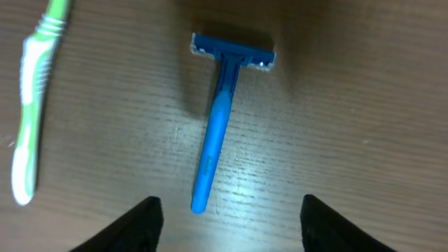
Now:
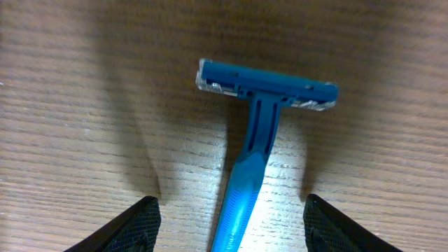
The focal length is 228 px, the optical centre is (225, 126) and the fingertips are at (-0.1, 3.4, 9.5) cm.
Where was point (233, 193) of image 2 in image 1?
[211, 121]
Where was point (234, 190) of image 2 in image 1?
[212, 118]
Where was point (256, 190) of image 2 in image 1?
[226, 117]
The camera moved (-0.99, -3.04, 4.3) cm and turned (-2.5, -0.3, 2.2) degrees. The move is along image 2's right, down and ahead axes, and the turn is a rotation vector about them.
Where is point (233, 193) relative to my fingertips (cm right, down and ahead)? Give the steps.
Match in image 1: (211, 121)
Lens distortion: small
Corrected for the turn = (211, 121) rotated by (2.5, 0.3, -2.2) degrees = (212, 112)
Shift in y = 112 − 193 = -81 px
Pixels from centre = 112 − 126 = -14 px
Depth = (focal length × move down − pixels from centre × move ahead) / shift = (228 × (-3.04) − (-14) × 4.3) / (-81) = (-693.12 − (-60.2)) / (-81) = -632.92 / (-81) = 7.8 cm
Right of the camera = (x − centre x) × depth / focal length = (233 − 225) × 7.8 / 228 = 0.3 cm
Down from the camera = (y − centre y) × depth / focal length = (193 − 126) × 7.8 / 228 = 2.3 cm
From the fingertips = (right, down, depth) − fingertips = (0.3, 2.3, 7.8) − (-0.1, 3.4, 9.5) = (0.4, -1.1, -1.7) cm
Is that point where the fingertips would close? maybe
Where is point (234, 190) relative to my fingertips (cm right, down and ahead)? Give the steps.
Match in image 1: (212, 118)
Lens distortion: small
Corrected for the turn = (212, 118) rotated by (2.5, 0.3, -2.2) degrees = (213, 109)
Shift in y = 109 − 190 = -81 px
Pixels from centre = 109 − 126 = -17 px
Depth = (focal length × move down − pixels from centre × move ahead) / shift = (228 × (-3.04) − (-17) × 4.3) / (-81) = (-693.12 − (-73.1)) / (-81) = -620.02 / (-81) = 7.7 cm
Right of the camera = (x − centre x) × depth / focal length = (234 − 225) × 7.7 / 228 = 0.3 cm
Down from the camera = (y − centre y) × depth / focal length = (190 − 126) × 7.7 / 228 = 2.2 cm
From the fingertips = (right, down, depth) − fingertips = (0.3, 2.2, 7.7) − (-0.1, 3.4, 9.5) = (0.4, -1.2, -1.8) cm
Is that point where the fingertips would close? no
